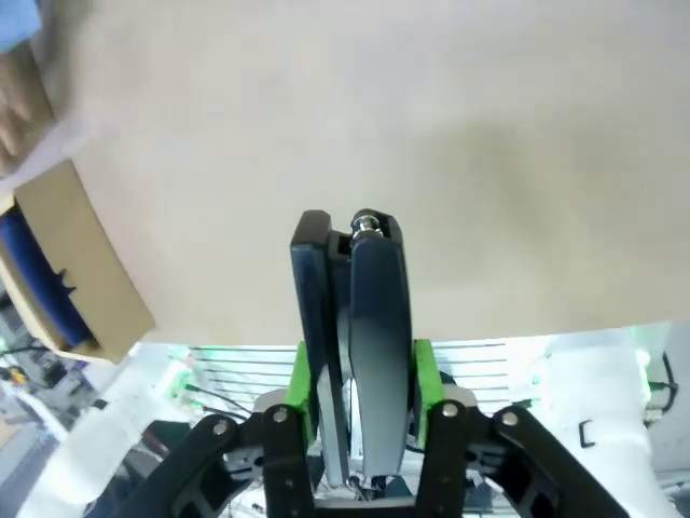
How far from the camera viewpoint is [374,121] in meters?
0.251

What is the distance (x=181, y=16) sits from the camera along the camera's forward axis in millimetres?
241

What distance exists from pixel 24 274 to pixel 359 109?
455mm

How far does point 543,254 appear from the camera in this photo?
0.262 m

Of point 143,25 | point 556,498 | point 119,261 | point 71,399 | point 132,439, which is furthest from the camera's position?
point 71,399

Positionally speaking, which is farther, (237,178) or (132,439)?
(132,439)

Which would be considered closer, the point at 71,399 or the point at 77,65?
the point at 77,65

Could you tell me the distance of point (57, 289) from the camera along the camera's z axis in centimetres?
40.5

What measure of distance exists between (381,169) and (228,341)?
0.917 ft

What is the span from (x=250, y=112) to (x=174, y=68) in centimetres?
8.3

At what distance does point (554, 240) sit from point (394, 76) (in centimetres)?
16.1

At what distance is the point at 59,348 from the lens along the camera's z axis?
472 mm

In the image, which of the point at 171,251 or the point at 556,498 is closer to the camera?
the point at 556,498

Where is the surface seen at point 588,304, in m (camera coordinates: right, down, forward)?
(0.196, 0.031, 0.271)

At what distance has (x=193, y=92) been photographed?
0.277m

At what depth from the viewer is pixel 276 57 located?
0.244m

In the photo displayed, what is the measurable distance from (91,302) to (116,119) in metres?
0.209

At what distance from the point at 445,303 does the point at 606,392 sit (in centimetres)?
23.5

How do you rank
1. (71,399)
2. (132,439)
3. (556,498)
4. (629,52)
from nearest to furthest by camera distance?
(556,498) < (629,52) < (132,439) < (71,399)

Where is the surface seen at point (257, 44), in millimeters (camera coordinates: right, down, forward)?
(-64, -159, 242)

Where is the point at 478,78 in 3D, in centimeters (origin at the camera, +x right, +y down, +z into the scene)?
(8.3, -11.8, 21.4)

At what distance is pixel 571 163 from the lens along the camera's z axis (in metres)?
0.222

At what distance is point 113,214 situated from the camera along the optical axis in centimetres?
38.3
